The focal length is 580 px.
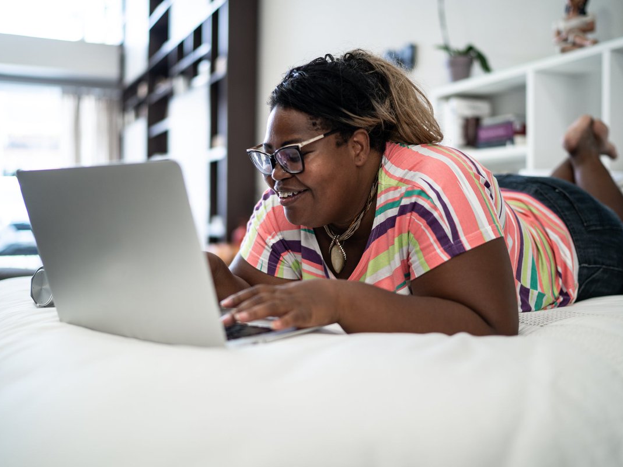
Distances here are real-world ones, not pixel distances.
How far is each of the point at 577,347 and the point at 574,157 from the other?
4.43 ft

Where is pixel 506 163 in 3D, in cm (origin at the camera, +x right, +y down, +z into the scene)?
(88, -32, 262)

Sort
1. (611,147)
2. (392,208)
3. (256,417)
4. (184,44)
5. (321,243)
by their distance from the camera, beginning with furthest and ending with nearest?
1. (184,44)
2. (611,147)
3. (321,243)
4. (392,208)
5. (256,417)

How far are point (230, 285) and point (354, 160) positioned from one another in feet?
1.18

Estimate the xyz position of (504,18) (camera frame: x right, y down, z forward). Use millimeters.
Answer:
(862, -961, 2596)

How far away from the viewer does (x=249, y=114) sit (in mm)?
4411

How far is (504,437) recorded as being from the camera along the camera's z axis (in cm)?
58

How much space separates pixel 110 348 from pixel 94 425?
144 mm

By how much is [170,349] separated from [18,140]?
8.41 meters

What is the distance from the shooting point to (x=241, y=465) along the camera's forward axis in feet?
1.69

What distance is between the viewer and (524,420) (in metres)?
0.59

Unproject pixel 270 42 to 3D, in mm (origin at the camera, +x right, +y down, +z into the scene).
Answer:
(-304, -1423, 4303)

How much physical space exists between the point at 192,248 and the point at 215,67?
14.0 ft

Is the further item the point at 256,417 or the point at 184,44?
the point at 184,44

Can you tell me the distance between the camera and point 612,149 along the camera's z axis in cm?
188

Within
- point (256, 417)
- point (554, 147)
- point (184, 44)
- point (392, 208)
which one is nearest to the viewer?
point (256, 417)

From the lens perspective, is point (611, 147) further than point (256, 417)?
Yes

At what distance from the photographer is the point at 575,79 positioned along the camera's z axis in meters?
2.33

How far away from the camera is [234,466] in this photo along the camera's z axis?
1.69ft

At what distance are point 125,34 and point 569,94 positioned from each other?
686 cm

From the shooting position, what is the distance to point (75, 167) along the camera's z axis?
0.72 m

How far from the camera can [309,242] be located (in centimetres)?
127

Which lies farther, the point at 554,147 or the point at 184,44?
the point at 184,44
